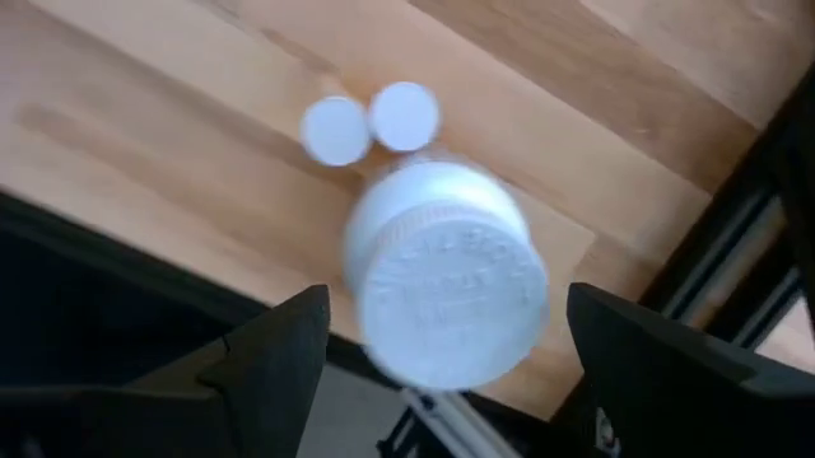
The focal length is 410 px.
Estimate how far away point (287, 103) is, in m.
0.212
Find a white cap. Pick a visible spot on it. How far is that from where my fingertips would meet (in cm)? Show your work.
Where the fingertips would meet: at (455, 298), depth ~ 10.9 cm
White cap: at (335, 134), depth ~ 16.0 cm
Ahead = object depth - fingertip depth = 16.0 - 10.9 = 5.1 cm
Right of the fingertips ~ -4.2 cm
Down from the fingertips ~ -5.5 cm
Total distance = sqrt(ahead**2 + right**2 + down**2) = sqrt(5.1**2 + (-4.2)**2 + (-5.5)**2) = 8.6 cm
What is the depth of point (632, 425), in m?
0.080
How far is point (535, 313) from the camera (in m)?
0.110
